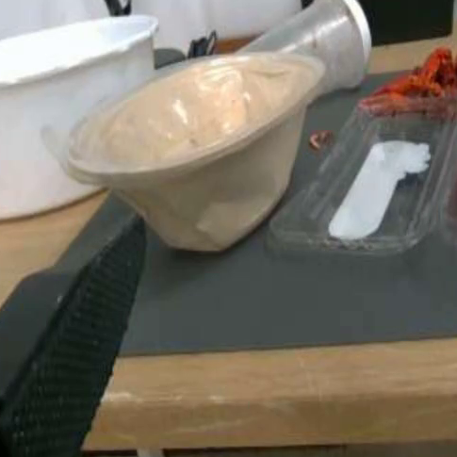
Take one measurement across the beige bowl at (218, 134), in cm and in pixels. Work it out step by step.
Physical size ≈ 12.9 cm
Edges: (147, 83), (288, 184)
Size in pixels = sqrt((288 - 147)^2 + (184 - 83)^2) = 173 px
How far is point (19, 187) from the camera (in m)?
0.368
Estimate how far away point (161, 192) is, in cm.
24.8
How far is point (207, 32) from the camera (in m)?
0.796
